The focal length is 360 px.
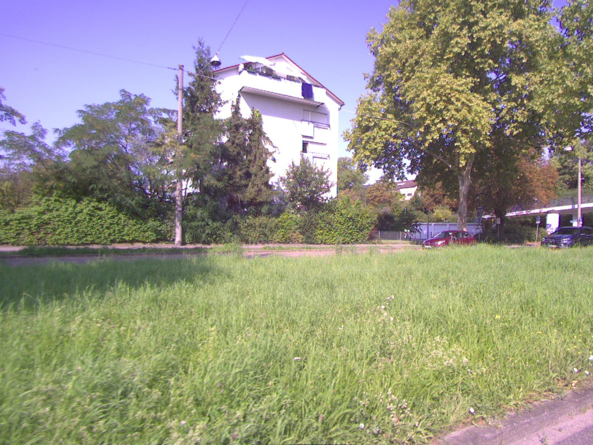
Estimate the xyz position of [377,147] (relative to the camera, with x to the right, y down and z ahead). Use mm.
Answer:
(6276, -5589, 28015)

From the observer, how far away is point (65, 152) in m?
21.7

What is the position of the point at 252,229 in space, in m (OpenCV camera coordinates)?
(-3.16, 0.47, 26.62)

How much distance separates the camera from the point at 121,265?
7391mm

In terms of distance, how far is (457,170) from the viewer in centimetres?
2921

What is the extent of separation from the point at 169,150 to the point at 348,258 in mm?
18856

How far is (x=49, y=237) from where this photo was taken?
21.3m

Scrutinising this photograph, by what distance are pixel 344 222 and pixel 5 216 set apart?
71.0 ft

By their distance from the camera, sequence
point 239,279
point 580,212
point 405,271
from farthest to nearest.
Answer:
1. point 580,212
2. point 405,271
3. point 239,279

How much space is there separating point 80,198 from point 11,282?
1864 cm

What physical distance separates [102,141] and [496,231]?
131 feet

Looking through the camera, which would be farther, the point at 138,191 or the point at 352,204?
the point at 352,204

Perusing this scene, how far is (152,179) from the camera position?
23.1 metres

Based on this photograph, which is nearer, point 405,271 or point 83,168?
point 405,271

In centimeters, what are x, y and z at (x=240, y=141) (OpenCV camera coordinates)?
(-395, -555, 2631)

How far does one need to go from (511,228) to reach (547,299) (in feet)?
151

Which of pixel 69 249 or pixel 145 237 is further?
pixel 145 237

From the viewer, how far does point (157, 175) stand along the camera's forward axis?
72.4 ft

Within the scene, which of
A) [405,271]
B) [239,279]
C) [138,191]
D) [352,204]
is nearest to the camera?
[239,279]

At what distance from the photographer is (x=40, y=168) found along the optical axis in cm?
2219

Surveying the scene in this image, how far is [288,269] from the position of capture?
25.8 ft

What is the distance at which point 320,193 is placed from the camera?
30.2 m

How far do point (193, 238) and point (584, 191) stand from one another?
59439 mm
